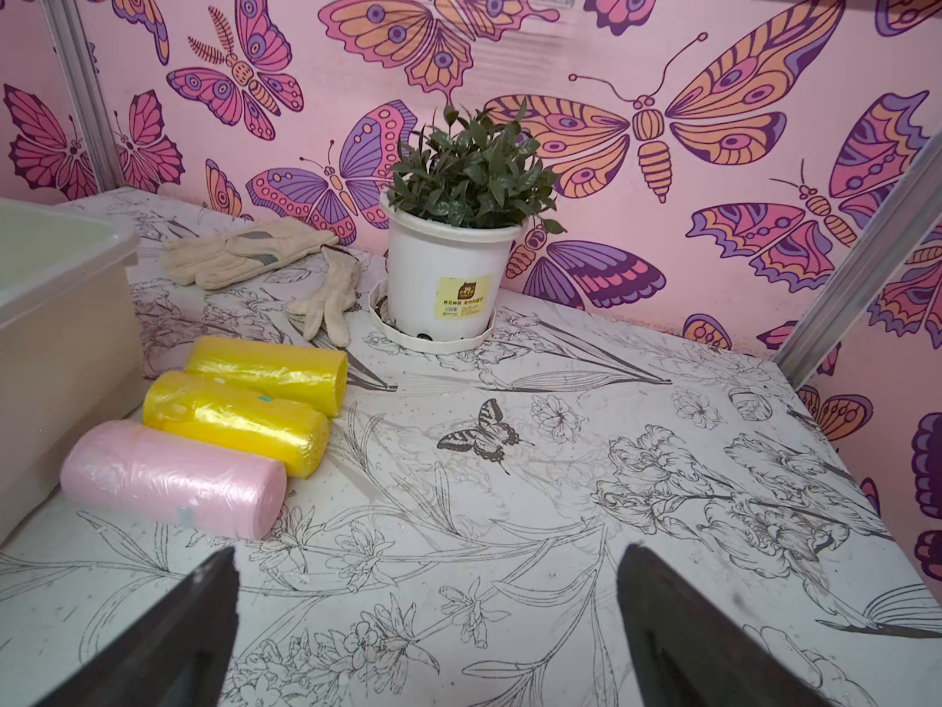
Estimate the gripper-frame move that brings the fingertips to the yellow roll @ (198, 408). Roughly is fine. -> 17cm left; 8cm down; 18cm forward
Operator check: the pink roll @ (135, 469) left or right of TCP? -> left
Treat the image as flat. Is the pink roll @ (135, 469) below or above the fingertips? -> above
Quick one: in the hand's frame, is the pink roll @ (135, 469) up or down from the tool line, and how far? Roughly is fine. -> 9cm down
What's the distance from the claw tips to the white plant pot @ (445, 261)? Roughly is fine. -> 34cm
